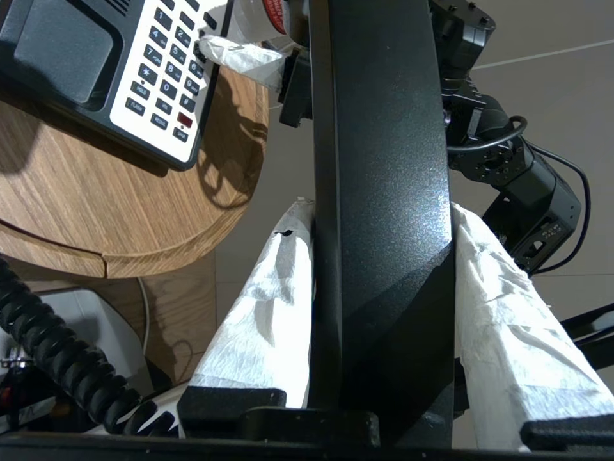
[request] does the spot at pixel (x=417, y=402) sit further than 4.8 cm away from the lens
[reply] Yes
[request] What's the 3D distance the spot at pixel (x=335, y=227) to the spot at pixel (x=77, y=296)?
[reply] Roughly 69.4 cm
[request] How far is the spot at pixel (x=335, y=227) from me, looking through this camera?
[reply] Roughly 9.6 cm
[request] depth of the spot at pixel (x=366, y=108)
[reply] Roughly 9.9 cm
